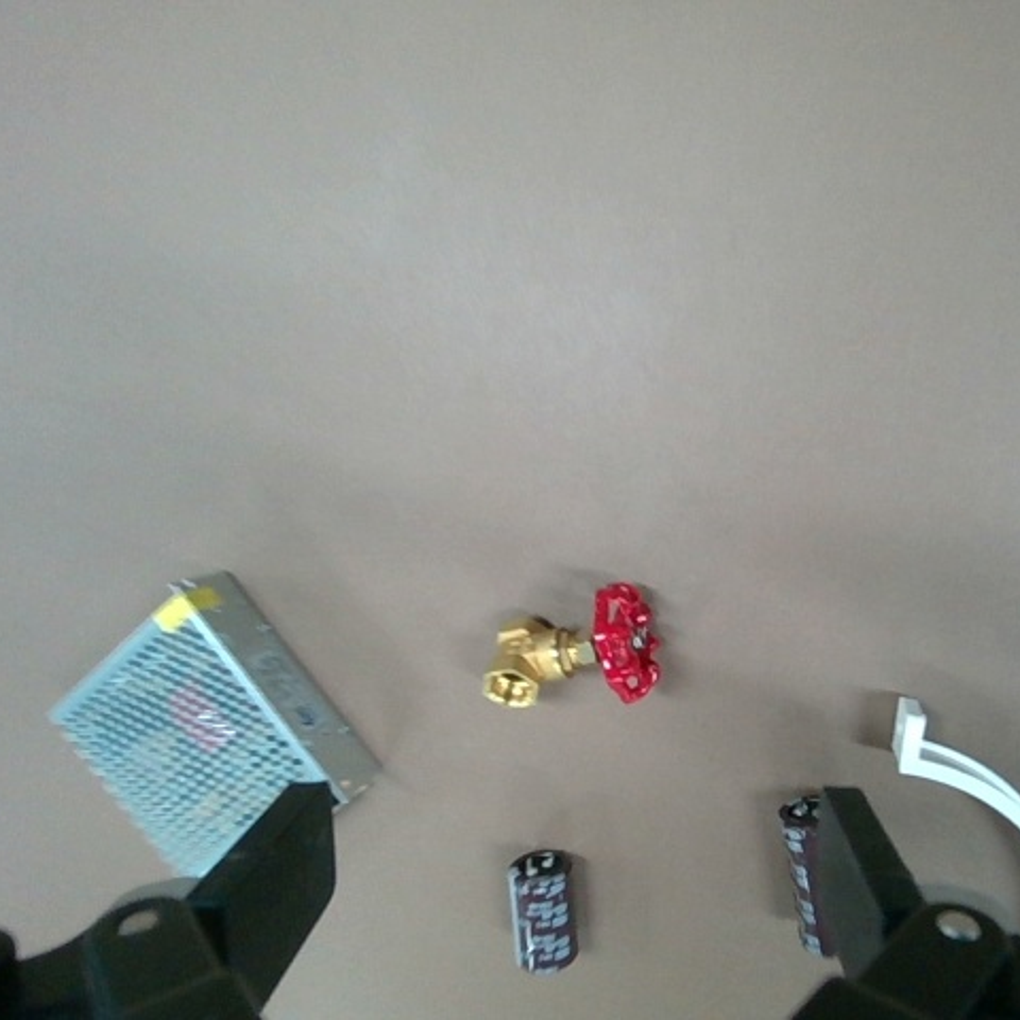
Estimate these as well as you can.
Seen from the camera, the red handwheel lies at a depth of 339 mm.
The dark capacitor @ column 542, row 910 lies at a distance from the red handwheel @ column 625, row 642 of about 140 mm.
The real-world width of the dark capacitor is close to 29 mm.
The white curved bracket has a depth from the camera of 338 mm.
